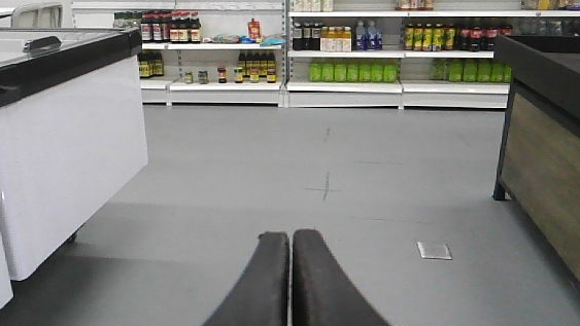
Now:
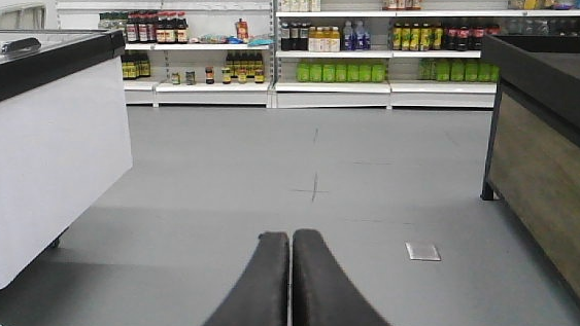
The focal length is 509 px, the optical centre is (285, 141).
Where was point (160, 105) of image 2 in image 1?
[173, 104]
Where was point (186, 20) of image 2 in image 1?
[200, 19]
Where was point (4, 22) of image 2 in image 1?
[22, 21]
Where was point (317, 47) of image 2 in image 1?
[329, 47]
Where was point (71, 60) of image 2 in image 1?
[90, 58]
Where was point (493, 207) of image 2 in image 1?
[505, 206]
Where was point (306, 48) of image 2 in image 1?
[318, 48]
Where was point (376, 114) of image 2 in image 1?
[388, 114]
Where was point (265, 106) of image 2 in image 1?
[277, 105]
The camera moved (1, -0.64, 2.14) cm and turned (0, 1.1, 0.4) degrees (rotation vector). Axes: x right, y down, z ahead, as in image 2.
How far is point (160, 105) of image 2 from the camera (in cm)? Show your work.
In image 1: (173, 104)
Lens distortion: small
With the camera's turn undone = (173, 104) rotated by (0, -1.1, -0.4) degrees = (162, 105)
Shift in x = 162 - 160 = 2 px, too small to triangulate
Depth by eye: about 403.5 cm
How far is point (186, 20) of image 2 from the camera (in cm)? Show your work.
In image 1: (200, 19)
Lens distortion: small
With the camera's turn undone = (200, 19) rotated by (0, -1.1, -0.4) degrees = (189, 19)
Shift in x = 189 - 186 = 3 px, too small to triangulate
Depth by eye: about 417.7 cm
